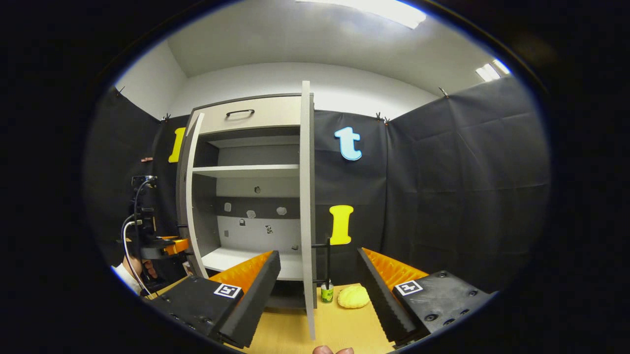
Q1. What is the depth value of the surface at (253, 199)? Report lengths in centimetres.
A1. 72.7cm.

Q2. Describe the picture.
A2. A wide-angle view past an open gripper shows a tall cabinet with shelves and a drawer, standing before black curtains with colourful letters on them.

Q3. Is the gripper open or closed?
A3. The gripper is open.

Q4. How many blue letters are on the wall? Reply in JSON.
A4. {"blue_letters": 1}

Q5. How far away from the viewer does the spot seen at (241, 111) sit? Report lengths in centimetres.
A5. 47.1cm.

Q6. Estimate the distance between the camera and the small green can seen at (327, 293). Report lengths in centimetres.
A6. 59.2cm.

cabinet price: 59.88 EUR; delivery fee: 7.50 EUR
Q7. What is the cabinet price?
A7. 59.88 EUR

